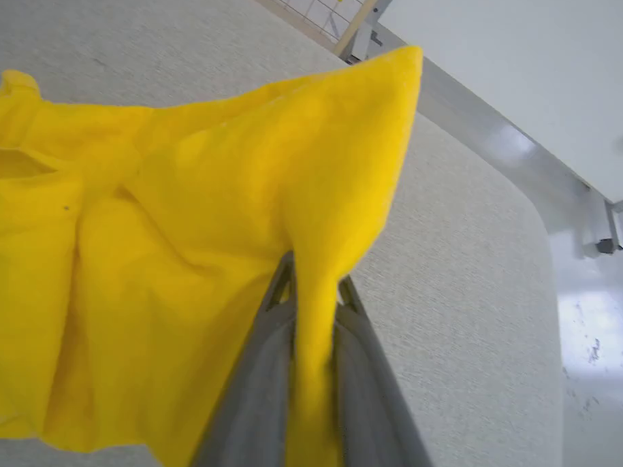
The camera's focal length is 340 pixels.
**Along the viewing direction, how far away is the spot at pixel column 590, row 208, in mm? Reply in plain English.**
From the viewpoint of this photo, the spot at pixel column 590, row 208 is 1317 millimeters away.

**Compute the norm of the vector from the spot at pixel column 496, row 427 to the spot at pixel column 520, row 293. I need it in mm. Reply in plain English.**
The direct distance between the spot at pixel column 496, row 427 and the spot at pixel column 520, row 293 works out to 133 millimeters.

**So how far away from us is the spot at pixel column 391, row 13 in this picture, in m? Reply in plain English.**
The range from the camera to the spot at pixel column 391, row 13 is 0.91 meters.

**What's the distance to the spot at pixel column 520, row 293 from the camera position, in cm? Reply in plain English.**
Looking through the camera, the spot at pixel column 520, row 293 is about 34 centimeters away.

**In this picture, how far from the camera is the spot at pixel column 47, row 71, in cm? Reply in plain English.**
The estimated depth of the spot at pixel column 47, row 71 from the camera is 19 centimeters.

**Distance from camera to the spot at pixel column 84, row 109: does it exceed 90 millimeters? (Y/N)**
Y.

